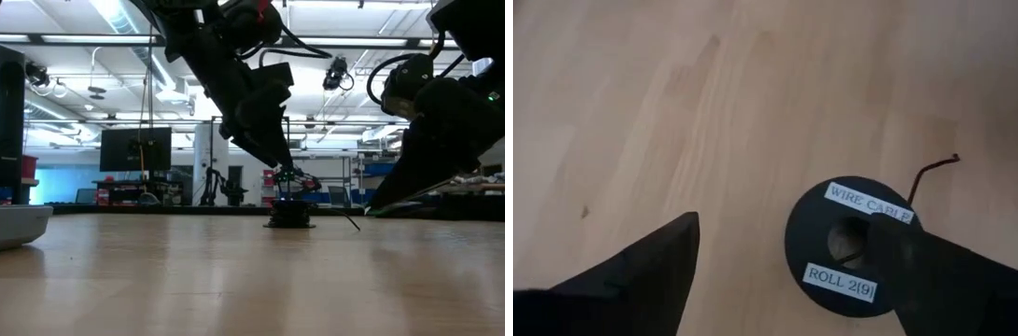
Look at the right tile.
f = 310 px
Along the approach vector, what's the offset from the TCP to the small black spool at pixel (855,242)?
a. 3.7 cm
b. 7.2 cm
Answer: a
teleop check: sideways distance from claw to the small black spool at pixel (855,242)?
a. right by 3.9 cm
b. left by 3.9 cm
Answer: a
